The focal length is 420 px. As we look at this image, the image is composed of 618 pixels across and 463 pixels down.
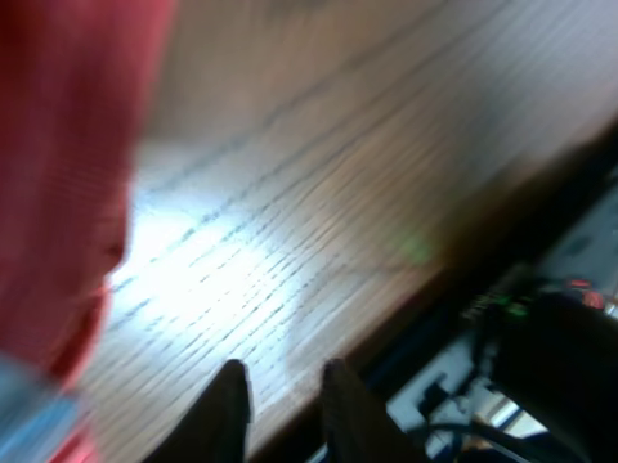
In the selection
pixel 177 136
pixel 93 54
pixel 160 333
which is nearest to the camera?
pixel 93 54

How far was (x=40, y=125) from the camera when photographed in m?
0.120

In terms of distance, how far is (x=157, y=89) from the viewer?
5.21 inches

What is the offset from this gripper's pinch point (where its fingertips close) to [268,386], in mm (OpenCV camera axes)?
(-14, 41, 107)

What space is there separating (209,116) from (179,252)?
0.169 ft

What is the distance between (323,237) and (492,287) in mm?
102

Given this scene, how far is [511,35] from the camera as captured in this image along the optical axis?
0.199m

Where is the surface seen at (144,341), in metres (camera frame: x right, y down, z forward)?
(-0.065, 0.043, 0.161)

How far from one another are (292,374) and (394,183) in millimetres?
106

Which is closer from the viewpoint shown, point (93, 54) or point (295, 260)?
point (93, 54)

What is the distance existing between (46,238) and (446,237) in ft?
0.604

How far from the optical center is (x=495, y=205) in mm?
236

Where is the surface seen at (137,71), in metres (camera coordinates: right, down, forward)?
(-0.054, -0.050, 0.127)

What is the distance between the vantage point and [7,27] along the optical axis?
108mm

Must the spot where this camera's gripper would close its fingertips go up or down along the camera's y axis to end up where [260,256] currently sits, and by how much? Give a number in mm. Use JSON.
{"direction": "up", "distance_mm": 23}

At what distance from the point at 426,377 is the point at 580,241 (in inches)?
4.54

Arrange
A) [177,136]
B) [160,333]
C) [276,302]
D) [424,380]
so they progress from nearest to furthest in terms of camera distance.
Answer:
[177,136]
[160,333]
[276,302]
[424,380]

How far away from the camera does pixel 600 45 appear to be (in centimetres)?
23.3

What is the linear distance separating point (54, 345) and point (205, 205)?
2.84 inches

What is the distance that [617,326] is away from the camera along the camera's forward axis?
19.2 cm

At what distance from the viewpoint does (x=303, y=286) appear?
19.0 centimetres

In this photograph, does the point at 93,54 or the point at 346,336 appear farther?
the point at 346,336

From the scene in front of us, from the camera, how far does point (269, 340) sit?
19.2 cm

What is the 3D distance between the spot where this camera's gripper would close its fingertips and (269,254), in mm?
85

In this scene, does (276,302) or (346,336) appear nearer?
(276,302)

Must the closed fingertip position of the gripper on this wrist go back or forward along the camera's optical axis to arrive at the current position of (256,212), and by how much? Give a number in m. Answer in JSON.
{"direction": "forward", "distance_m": 0.070}

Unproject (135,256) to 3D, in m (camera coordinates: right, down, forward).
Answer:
(-0.063, 0.009, 0.148)
